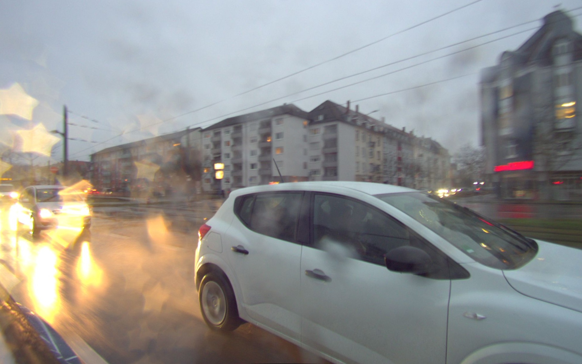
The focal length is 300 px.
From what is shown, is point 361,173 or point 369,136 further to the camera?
point 369,136

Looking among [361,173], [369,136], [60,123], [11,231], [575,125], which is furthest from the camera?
[369,136]

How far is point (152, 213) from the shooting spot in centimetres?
2749

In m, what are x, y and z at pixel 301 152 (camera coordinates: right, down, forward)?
(2.99, -5.46, 59.23)

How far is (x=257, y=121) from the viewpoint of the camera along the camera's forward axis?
2390 inches

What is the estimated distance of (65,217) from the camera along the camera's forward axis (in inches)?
437

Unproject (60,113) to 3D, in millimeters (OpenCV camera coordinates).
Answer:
(-20391, -5867, 27270)

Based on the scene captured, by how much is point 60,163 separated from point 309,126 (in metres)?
43.1

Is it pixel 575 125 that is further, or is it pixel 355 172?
pixel 355 172

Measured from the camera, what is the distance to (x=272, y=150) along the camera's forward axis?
58.1 m

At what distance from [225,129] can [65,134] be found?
42.5 meters

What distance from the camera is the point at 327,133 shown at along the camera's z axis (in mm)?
59749

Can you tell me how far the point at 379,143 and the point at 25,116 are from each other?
6441 cm

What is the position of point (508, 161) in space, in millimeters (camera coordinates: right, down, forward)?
(25359, -2173, 34519)

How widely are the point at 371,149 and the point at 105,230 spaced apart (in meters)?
62.5

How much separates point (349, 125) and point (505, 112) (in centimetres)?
2908

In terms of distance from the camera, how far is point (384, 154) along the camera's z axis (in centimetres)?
7431

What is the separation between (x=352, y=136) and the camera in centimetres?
6164

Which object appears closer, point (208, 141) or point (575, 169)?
point (575, 169)

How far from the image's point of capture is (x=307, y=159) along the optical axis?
60.7m

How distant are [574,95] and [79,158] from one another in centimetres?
4833

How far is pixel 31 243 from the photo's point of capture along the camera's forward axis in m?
10.4

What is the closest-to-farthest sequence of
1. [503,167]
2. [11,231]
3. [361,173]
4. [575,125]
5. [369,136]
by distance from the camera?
1. [11,231]
2. [575,125]
3. [503,167]
4. [361,173]
5. [369,136]
